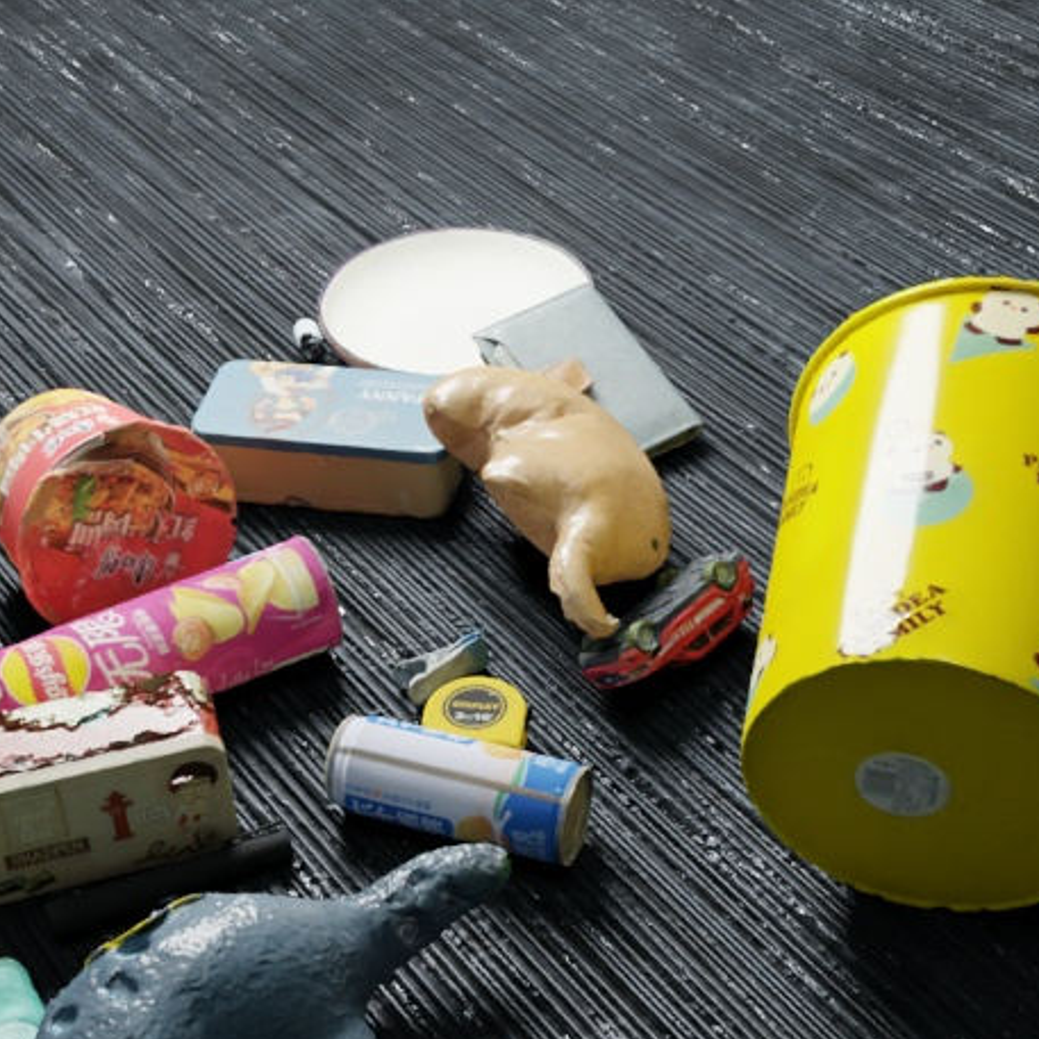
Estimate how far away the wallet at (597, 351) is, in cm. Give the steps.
Edge pixels: (493, 323), (696, 437)
Real size parallel to the image plane ≈ 15.1 cm
Size in the image = sqrt((696 - 493)^2 + (437 - 323)^2) = 233 px
Focal length ≈ 2090 px
Depth = focal length * real size / size in the image = 2090 * 15.1 / 233 = 135.4 cm
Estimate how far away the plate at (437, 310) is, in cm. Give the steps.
Edge pixels: (326, 340), (582, 263)
Real size parallel to the image plane ≈ 18.6 cm
Size in the image = sqrt((582 - 326)^2 + (340 - 263)^2) = 267 px
Depth = focal length * real size / size in the image = 2090 * 18.6 / 267 = 145.6 cm
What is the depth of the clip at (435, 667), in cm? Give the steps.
Edge pixels: (399, 686), (488, 643)
Real size parallel to the image plane ≈ 5.6 cm
Size in the image = sqrt((488 - 399)^2 + (686 - 643)^2) = 99 px
Depth = focal length * real size / size in the image = 2090 * 5.6 / 99 = 118.2 cm
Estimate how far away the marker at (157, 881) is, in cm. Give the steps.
Edge pixels: (49, 923), (291, 842)
Real size parallel to the image plane ≈ 13.2 cm
Size in the image = sqrt((291 - 49)^2 + (923 - 842)^2) = 255 px
Depth = focal length * real size / size in the image = 2090 * 13.2 / 255 = 108.2 cm
